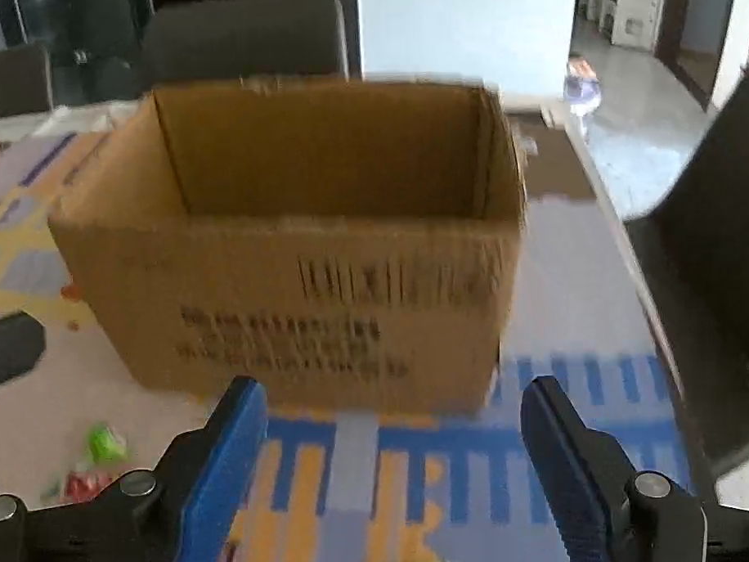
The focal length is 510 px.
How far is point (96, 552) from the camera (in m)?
0.05
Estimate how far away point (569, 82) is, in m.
1.86
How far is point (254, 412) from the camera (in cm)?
9.9
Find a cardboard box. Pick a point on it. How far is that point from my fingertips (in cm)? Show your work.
Where the fingertips would meet: pixel (398, 387), depth ≈ 12.9 cm
Cardboard box: pixel (320, 240), depth ≈ 19.9 cm
Ahead = object depth - fingertip depth = 19.9 - 12.9 = 7.0 cm
Right of the fingertips ≈ -3.0 cm
Down from the fingertips ≈ -3.9 cm
Straight-line distance = √(ahead² + right² + down²) = √(7.0² + (-3.0)² + (-3.9)²) = 8.6 cm
